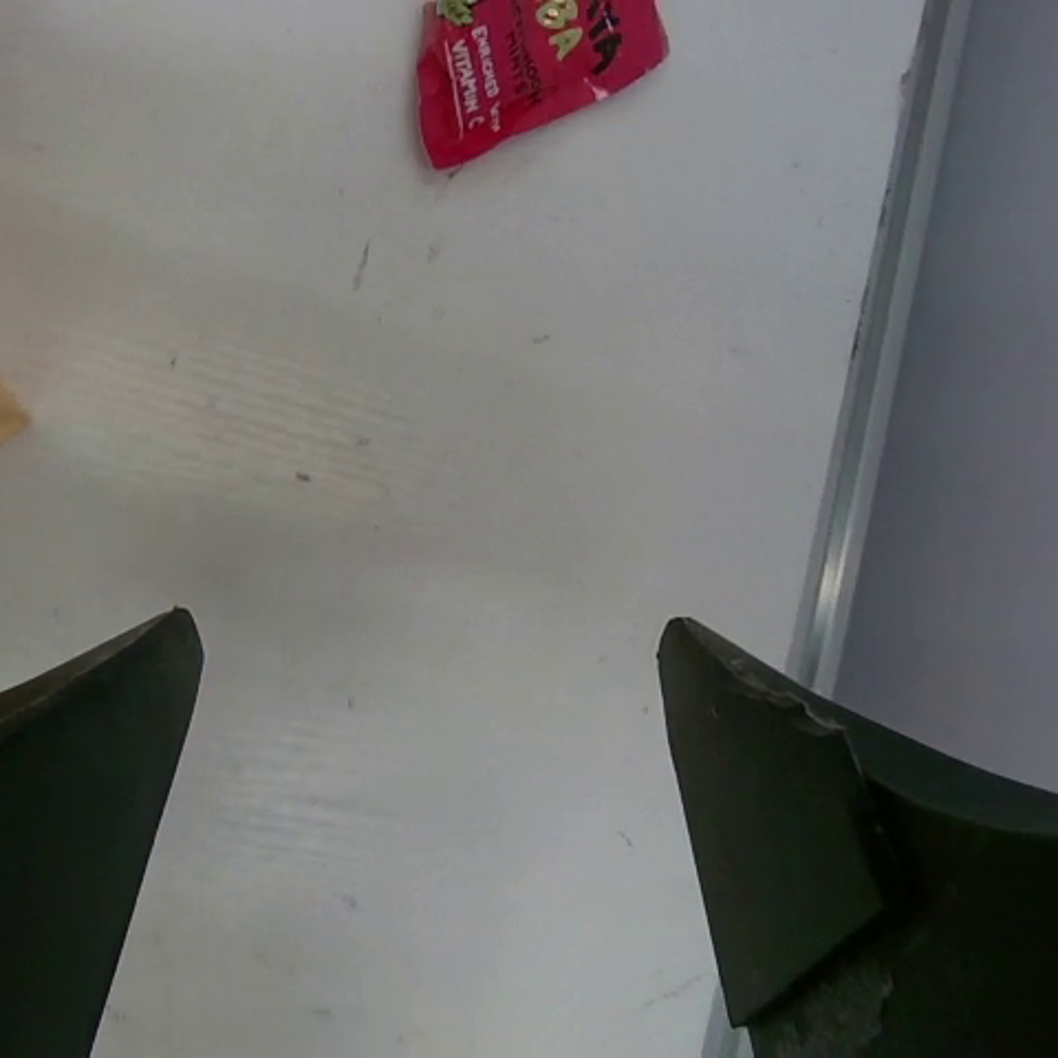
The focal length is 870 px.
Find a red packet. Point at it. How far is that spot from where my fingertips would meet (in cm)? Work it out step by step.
Where the fingertips would meet: pixel (427, 638), depth: about 14.9 cm
Red packet: pixel (510, 67), depth: about 26.5 cm
Forward = object depth - fingertip depth = 26.5 - 14.9 = 11.6 cm
Right of the fingertips: about 2.1 cm
Down from the fingertips: about -16.3 cm
Distance = sqrt(forward^2 + right^2 + down^2) = sqrt(11.6^2 + 2.1^2 + (-16.3)^2) = 20.1 cm
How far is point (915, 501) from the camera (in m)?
0.349
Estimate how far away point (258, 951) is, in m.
0.275
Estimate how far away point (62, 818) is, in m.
0.100
